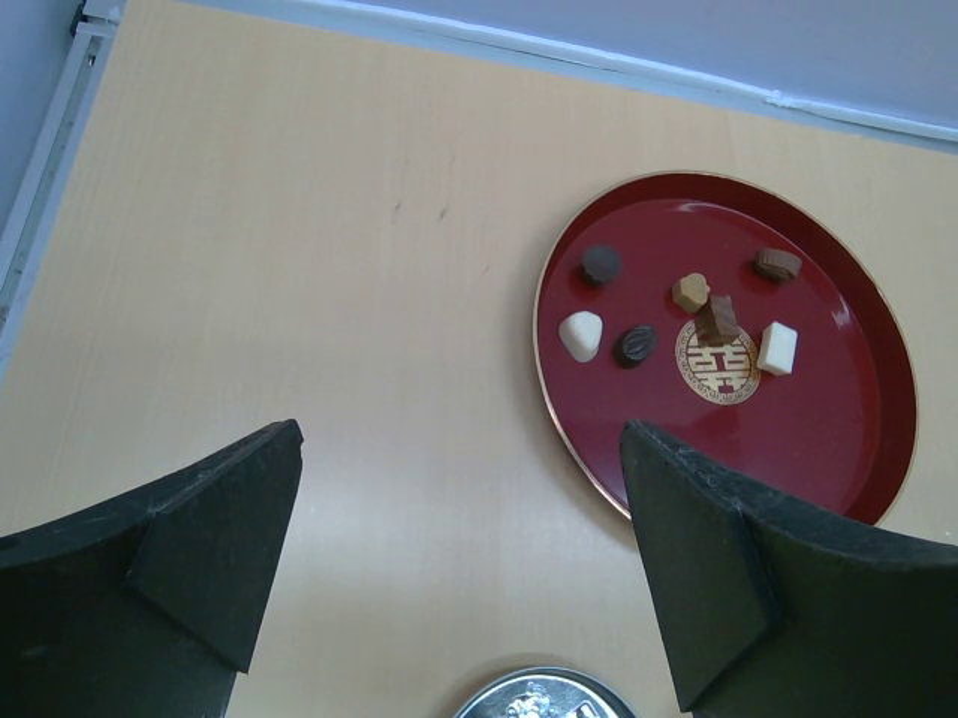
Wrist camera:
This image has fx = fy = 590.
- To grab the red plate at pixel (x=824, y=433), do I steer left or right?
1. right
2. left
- 1.
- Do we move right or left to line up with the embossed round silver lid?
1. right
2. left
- 1.
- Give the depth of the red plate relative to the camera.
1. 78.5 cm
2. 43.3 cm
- 2.
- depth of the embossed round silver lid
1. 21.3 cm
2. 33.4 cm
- 2.
